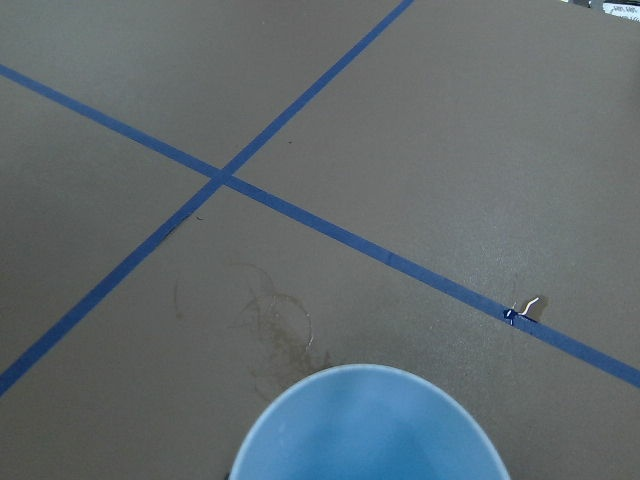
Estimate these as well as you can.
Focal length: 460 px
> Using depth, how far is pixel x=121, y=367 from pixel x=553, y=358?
approx. 24 cm
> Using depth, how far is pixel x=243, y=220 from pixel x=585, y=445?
approx. 23 cm
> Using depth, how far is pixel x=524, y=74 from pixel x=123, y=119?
approx. 35 cm
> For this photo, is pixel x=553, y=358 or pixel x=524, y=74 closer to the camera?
pixel x=553, y=358
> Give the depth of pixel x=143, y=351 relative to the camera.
approx. 25 cm
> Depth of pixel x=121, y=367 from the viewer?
approx. 25 cm
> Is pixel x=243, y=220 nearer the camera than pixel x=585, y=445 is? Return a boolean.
false
